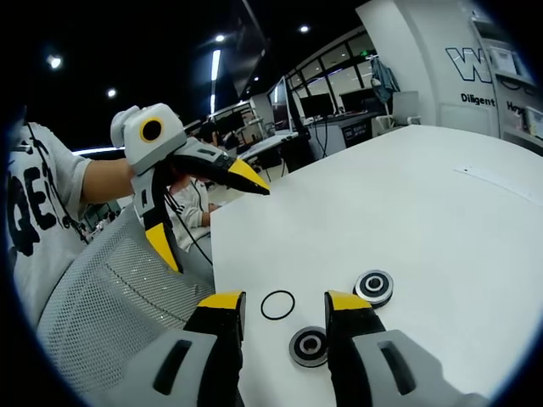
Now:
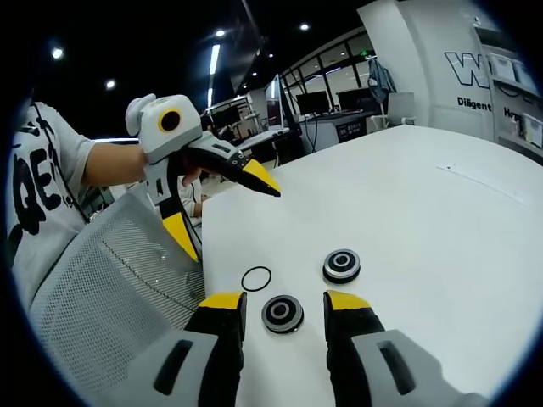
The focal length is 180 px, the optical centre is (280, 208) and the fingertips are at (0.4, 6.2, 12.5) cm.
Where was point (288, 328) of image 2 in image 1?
[319, 363]
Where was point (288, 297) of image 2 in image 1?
[318, 328]
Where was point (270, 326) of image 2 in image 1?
[299, 360]
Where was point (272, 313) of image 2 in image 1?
[302, 347]
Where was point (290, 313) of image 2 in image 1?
[322, 348]
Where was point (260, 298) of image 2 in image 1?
[285, 328]
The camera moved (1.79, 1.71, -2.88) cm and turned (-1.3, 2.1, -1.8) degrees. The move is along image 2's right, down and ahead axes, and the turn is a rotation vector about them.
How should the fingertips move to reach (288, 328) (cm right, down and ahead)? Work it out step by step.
Match in image 1: (319, 363)
Lens distortion: too large to triangulate
Estimated depth ≈ 13.9 cm
Right of the camera ≈ 0.7 cm
Down from the camera ≈ 11.1 cm
From the fingertips = (right, down, depth) - fingertips = (0.7, 11.1, 13.9) - (0.4, 6.2, 12.5) = (0.3, 4.9, 1.4) cm
Would the fingertips close on that exact spot? no
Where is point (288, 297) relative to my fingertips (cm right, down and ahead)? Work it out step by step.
Match in image 1: (318, 328)
Lens distortion: too large to triangulate
Estimated depth ≈ 16.9 cm
Right of the camera ≈ 0.9 cm
Down from the camera ≈ 9.1 cm
From the fingertips = (right, down, depth) - fingertips = (0.9, 9.1, 16.9) - (0.4, 6.2, 12.5) = (0.5, 2.9, 4.4) cm
Would the fingertips close on that exact spot? no
